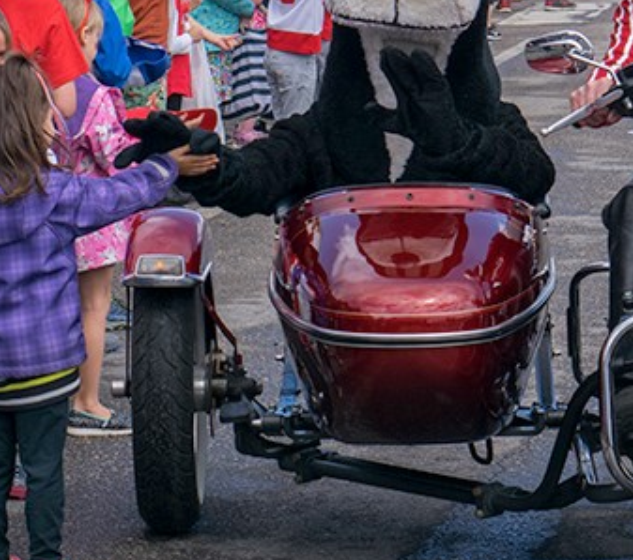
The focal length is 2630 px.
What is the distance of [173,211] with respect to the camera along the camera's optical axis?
22.4 feet

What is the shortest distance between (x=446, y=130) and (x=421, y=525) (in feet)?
3.68

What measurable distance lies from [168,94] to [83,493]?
4334 mm

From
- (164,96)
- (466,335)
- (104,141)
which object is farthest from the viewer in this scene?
(164,96)

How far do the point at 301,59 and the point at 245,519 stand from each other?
5252 mm

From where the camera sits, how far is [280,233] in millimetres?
6496

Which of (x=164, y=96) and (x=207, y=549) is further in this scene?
(x=164, y=96)

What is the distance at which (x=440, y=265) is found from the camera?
6029 millimetres

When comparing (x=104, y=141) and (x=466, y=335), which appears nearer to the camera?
(x=466, y=335)

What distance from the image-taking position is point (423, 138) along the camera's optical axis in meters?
6.38

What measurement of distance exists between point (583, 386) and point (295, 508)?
123 centimetres

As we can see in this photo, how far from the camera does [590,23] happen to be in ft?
67.4

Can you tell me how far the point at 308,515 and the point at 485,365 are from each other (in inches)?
43.9

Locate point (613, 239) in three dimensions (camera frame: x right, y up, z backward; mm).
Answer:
(715, 98, -6329)

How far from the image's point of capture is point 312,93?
12.0 m

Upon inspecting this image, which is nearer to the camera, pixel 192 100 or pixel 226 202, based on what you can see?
pixel 226 202

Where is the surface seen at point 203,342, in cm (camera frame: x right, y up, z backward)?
(-28, -16, -665)

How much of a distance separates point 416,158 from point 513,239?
51 cm

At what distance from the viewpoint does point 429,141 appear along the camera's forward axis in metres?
6.37

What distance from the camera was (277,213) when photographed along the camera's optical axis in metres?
6.75

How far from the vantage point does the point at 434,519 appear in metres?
6.92

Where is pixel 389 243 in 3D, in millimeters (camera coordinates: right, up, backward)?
(170, 85, -6117)

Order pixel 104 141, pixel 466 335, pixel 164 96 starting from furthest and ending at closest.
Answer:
pixel 164 96, pixel 104 141, pixel 466 335
